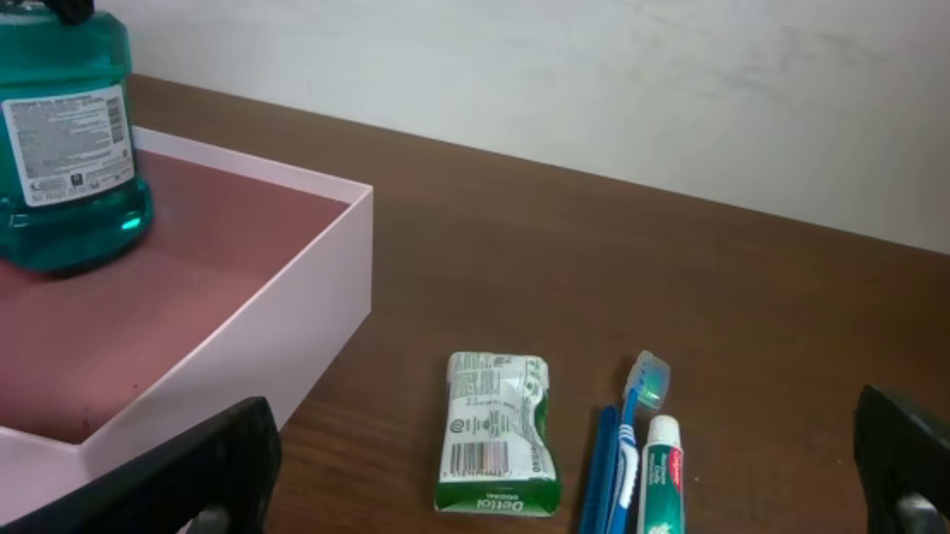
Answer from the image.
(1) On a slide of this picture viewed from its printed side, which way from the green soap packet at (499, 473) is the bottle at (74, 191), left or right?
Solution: left
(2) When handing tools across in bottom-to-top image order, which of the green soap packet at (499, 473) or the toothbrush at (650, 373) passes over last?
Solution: the toothbrush
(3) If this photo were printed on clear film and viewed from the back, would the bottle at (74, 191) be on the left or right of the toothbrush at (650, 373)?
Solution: right
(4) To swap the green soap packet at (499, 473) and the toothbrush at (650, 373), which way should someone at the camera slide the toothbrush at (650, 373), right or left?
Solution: left
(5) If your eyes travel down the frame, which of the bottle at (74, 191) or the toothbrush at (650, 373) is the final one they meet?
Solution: the toothbrush
